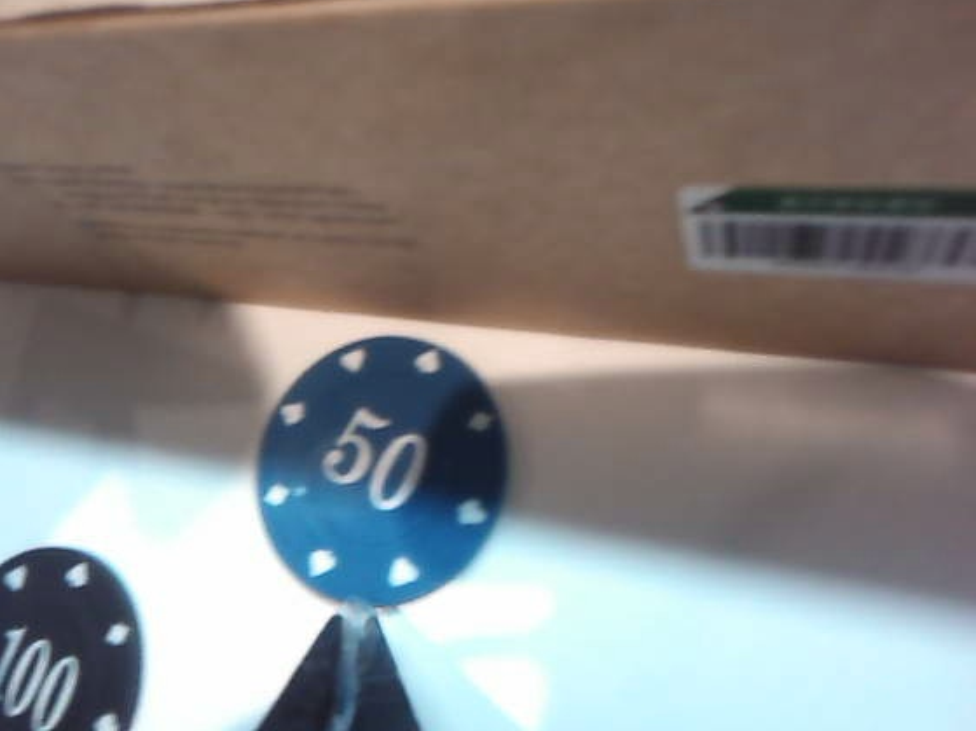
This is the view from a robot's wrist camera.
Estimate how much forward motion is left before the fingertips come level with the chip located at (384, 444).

Still 2.5 cm.

